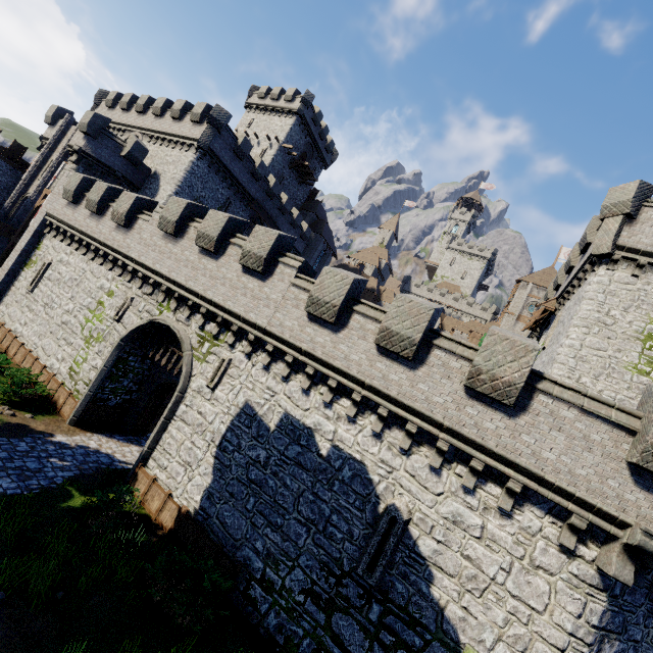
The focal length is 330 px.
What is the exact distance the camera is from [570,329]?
1650 cm

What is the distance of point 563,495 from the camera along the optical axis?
833 cm

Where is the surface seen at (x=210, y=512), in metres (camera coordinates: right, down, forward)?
(-4.25, 6.83, 11.98)

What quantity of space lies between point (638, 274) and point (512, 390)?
12698mm

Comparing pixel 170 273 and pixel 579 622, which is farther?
pixel 170 273

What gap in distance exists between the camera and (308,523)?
10680mm

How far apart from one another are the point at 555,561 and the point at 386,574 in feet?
14.6

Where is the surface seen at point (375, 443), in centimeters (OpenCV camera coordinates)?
(162, 382, 1068)

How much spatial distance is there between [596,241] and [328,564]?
19387 millimetres

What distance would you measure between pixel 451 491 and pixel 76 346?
62.8 ft

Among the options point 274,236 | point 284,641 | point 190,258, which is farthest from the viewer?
point 190,258

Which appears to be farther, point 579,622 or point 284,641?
point 284,641

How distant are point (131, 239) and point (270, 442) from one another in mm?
13616

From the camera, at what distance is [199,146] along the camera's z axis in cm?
2862

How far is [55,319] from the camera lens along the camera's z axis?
18734 millimetres

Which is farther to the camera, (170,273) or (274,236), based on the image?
(170,273)

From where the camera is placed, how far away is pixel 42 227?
21.9 meters

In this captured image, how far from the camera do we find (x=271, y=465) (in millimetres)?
11695

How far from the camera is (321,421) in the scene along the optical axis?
454 inches

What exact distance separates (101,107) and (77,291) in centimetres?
3114

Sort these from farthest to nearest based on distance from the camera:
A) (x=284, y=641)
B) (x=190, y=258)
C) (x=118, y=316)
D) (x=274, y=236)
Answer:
(x=118, y=316)
(x=190, y=258)
(x=274, y=236)
(x=284, y=641)

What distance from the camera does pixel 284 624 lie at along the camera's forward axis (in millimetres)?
10062

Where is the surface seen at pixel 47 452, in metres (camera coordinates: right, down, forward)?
(-11.14, 5.03, 13.04)
